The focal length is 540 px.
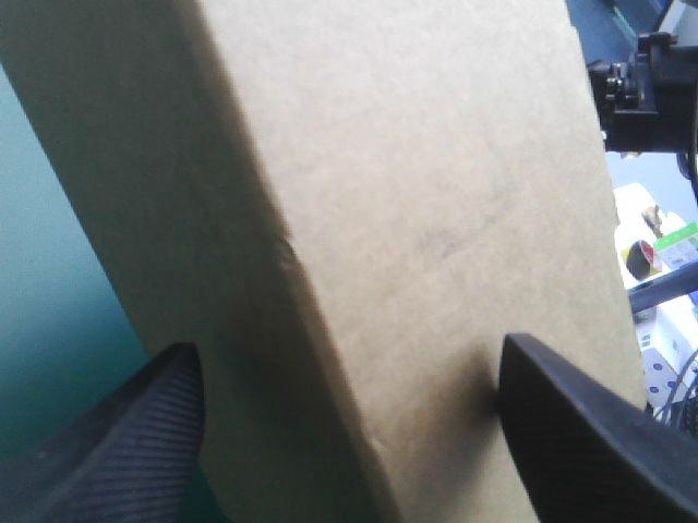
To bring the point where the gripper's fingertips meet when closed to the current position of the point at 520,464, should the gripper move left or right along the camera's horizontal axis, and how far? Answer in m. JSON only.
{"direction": "right", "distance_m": 0.034}

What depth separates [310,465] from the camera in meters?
0.114

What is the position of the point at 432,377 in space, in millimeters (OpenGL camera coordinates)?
(18, -30, -112)

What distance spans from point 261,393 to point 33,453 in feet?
0.156

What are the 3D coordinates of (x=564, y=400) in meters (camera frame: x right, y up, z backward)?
(0.036, -0.027, -0.088)

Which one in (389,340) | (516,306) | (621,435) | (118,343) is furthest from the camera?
(118,343)

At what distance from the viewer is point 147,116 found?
0.106 meters

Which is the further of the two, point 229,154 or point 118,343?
point 118,343

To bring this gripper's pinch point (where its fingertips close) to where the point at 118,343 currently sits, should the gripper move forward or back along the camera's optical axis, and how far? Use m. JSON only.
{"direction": "forward", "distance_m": 0.234}

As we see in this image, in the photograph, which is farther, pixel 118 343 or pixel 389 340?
pixel 118 343

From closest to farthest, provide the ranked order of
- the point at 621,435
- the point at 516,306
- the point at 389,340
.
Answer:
the point at 621,435 < the point at 389,340 < the point at 516,306

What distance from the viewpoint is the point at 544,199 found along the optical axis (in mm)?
165

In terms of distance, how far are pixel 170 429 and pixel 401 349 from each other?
0.046 meters

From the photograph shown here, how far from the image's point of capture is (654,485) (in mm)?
64

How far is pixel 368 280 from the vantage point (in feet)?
0.331

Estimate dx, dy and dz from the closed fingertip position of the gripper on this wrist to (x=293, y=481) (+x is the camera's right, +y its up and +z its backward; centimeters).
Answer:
(-1.3, -2.5, -0.3)

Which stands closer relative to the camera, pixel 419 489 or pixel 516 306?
pixel 419 489

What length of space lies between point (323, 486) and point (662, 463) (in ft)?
0.220

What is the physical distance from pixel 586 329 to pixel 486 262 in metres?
0.066

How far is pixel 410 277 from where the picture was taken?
0.361 ft

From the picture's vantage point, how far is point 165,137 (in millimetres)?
104

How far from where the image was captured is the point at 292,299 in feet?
0.304

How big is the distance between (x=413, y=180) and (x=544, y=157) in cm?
7.3

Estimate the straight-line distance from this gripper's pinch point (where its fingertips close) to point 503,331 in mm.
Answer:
41

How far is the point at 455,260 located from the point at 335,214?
1.52 inches

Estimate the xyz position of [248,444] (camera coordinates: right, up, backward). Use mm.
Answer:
(-24, -52, -135)

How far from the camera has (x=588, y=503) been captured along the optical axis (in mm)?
81
